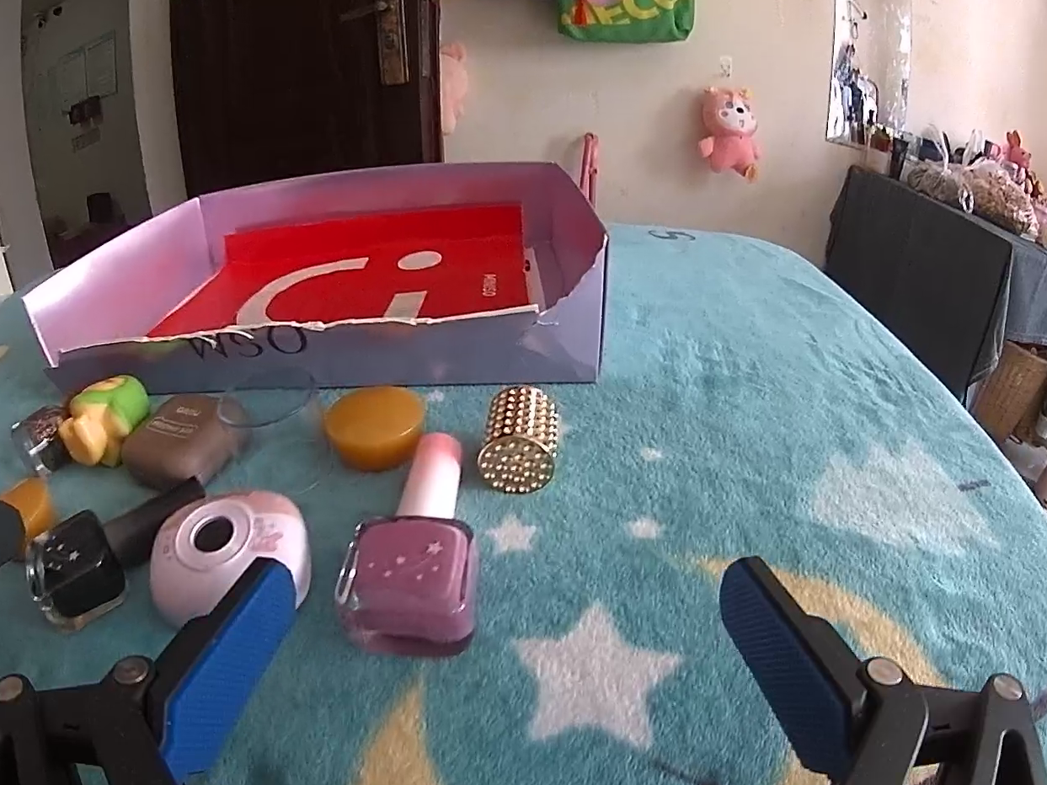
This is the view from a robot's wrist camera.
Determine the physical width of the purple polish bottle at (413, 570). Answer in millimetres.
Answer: 33
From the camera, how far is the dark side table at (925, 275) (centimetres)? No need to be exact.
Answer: 84
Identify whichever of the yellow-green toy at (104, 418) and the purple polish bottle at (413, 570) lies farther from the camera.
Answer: yellow-green toy
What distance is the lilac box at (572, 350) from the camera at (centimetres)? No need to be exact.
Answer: 21
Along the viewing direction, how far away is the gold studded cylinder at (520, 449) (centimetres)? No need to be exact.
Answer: 16
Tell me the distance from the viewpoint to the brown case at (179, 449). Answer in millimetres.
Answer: 165
